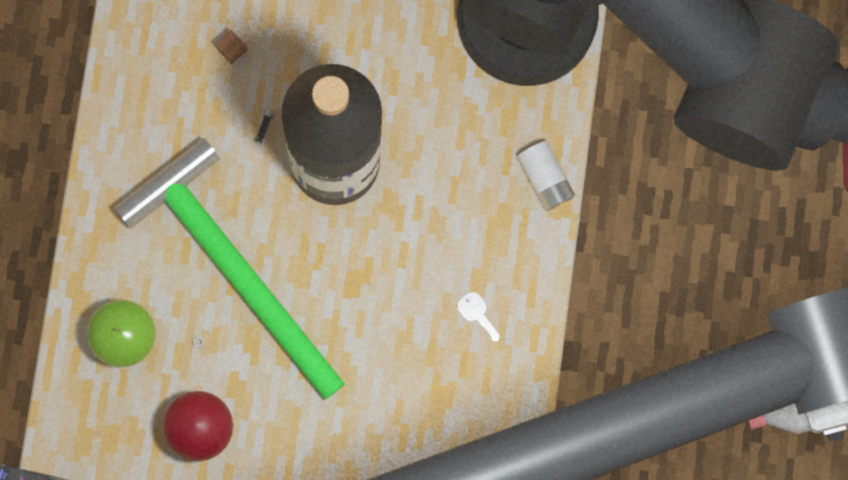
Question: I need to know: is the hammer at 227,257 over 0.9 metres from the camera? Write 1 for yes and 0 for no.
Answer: 1

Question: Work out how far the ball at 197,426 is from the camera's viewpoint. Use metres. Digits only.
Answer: 1.94

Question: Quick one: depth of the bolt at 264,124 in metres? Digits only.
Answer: 2.04

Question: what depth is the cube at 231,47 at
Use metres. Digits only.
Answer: 2.03

